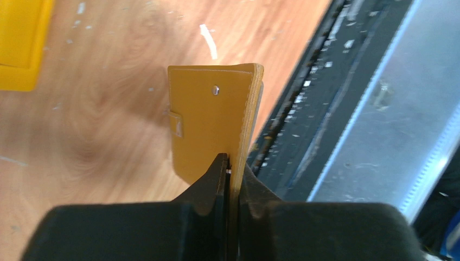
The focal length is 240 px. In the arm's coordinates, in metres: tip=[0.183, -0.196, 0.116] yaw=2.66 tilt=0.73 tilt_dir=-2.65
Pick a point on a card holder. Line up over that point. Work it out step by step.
Card holder: pixel (209, 119)
Going straight down, the gripper lands at: (186, 122)
Offset right in the picture ≈ -0.010 m (as if seen from straight overhead; perspective puts the point's pixel right of the landing spot)
Offset up in the picture ≈ 0.026 m
Picture right, in the arm's axes = (cos(yaw), sin(yaw)) = (cos(2.66), sin(2.66)) = (-0.886, 0.463)
Picture up, in the arm's axes = (-sin(yaw), cos(yaw)) = (-0.463, -0.886)
Move = offset right * picture right + offset up * picture up = -0.010 * (-0.886, 0.463) + 0.026 * (-0.463, -0.886) = (-0.003, -0.028) m
New position = tip + move = (0.183, -0.196) + (-0.003, -0.028) = (0.180, -0.224) m
Length of the move = sqrt((-0.003)^2 + (-0.028)^2) = 0.028 m
Lined up already (within 0.02 m)? 0.028 >= 0.02, so no
